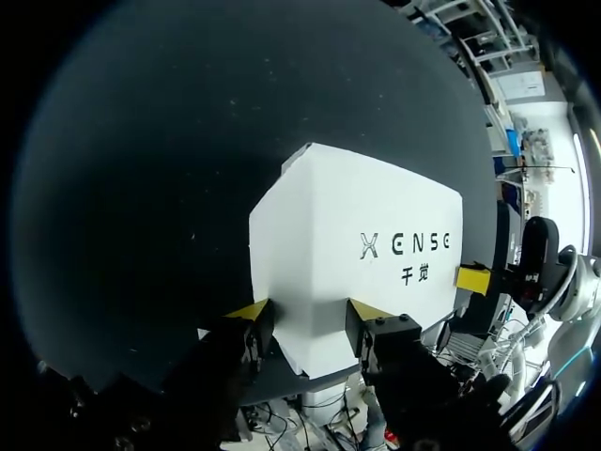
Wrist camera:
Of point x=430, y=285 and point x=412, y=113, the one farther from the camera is point x=412, y=113.
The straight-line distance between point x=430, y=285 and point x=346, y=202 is 12.7 cm.
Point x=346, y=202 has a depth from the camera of 11.0 cm.
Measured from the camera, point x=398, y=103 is 18.2 cm away.
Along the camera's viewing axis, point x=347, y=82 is 15.1 cm out.
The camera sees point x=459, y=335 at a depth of 122.3 cm.
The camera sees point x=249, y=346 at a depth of 7.4 cm.
